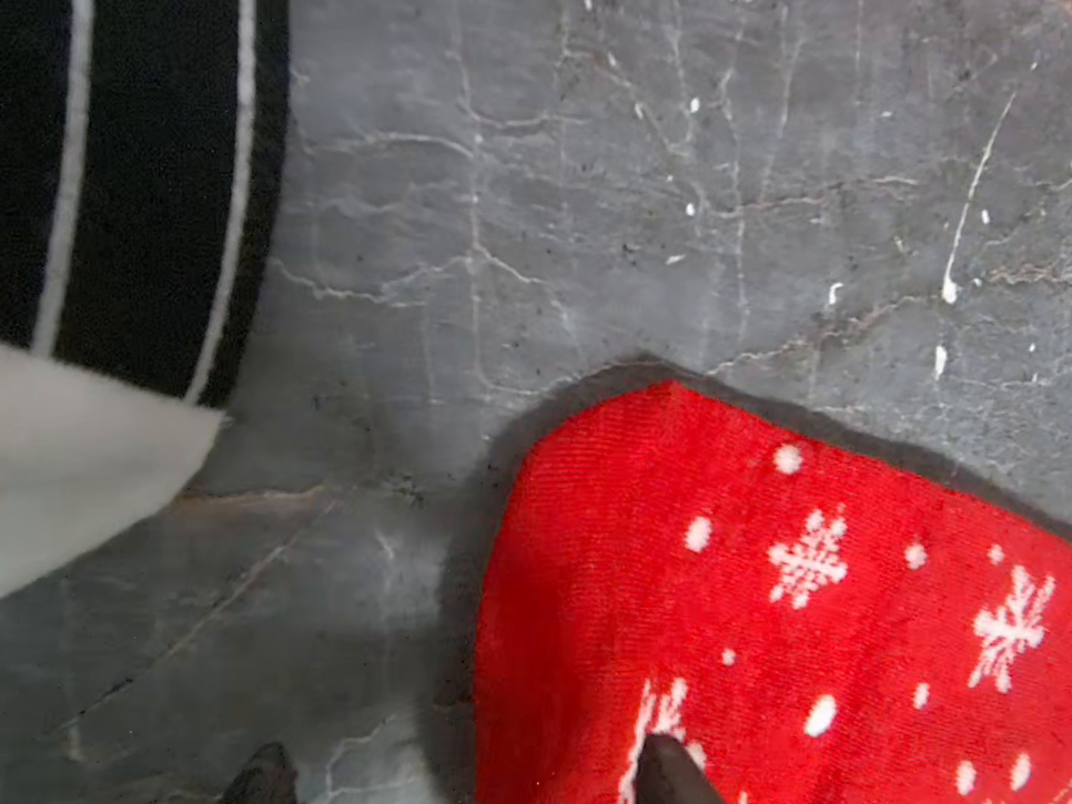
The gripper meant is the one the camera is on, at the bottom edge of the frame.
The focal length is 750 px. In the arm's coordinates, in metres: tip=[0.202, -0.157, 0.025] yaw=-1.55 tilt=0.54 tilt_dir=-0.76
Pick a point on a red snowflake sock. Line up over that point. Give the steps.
Red snowflake sock: at (1012, 749)
Going straight down, the gripper lands at: (426, 729)
Error right in the picture ~ 0.113 m
Error up in the picture ~ -0.022 m
Picture right, in the arm's axes = (cos(yaw), sin(yaw)) = (cos(-1.55), sin(-1.55)) = (0.021, -1.000)
Picture up, in the arm's axes = (-sin(yaw), cos(yaw)) = (1.000, 0.021)
Move = error right * picture right + error up * picture up = 0.113 * (0.021, -1.000) + (-0.022) * (1.000, 0.021) = (-0.020, -0.113) m
Goal = tip + move = (0.202, -0.157) + (-0.020, -0.113) = (0.182, -0.270) m
Distance to move = sqrt((-0.020)**2 + (-0.113)**2) = 0.115 m
Lined up before moving (within 0.02 m)? 0.115 >= 0.02, so no
